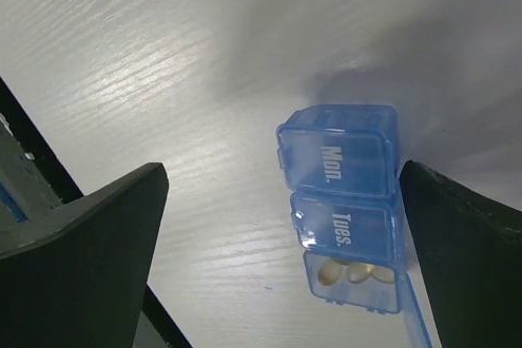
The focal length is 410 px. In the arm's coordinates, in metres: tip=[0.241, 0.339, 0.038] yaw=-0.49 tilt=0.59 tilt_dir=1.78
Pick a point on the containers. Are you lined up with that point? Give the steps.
Containers: pixel (340, 185)
Spot straight below the gripper: (283, 170)
Offset right in the image ≈ 0.022 m
Offset up in the image ≈ -0.001 m
Image right, in the arm's axes = (cos(yaw), sin(yaw)) = (cos(-0.49), sin(-0.49)) = (0.882, -0.471)
Image up, in the arm's axes = (-sin(yaw), cos(yaw)) = (0.471, 0.882)
Move = offset right × image right + offset up × image up = 0.022 × (0.882, -0.471) + (-0.001) × (0.471, 0.882) = (0.019, -0.011) m
Goal = tip + move = (0.241, 0.339) + (0.019, -0.011) = (0.260, 0.328) m
Length of the move = √(0.019² + (-0.011)²) = 0.022 m
Lined up (within 0.02 m)? 0.022 ≥ 0.02, so no
